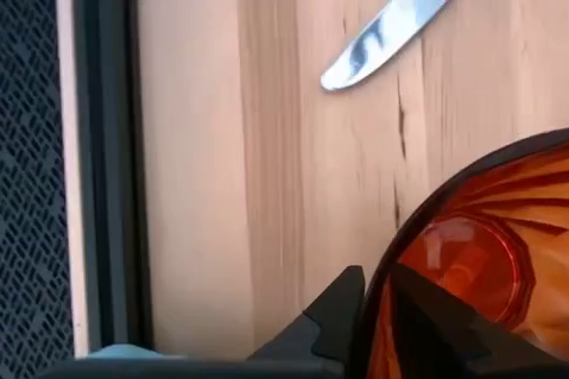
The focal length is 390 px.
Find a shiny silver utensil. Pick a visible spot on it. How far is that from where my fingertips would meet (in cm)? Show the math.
Where the fingertips would meet: at (378, 285), depth ~ 11.0 cm
Shiny silver utensil: at (404, 17), depth ~ 17.4 cm
Ahead = object depth - fingertip depth = 17.4 - 11.0 = 6.4 cm
Right of the fingertips ~ 1.8 cm
Down from the fingertips ~ -11.1 cm
Straight-line distance = sqrt(ahead**2 + right**2 + down**2) = sqrt(6.4**2 + 1.8**2 + (-11.1)**2) = 12.9 cm
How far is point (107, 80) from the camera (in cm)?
17.7
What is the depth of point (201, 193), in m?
0.184
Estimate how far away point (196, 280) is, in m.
0.185
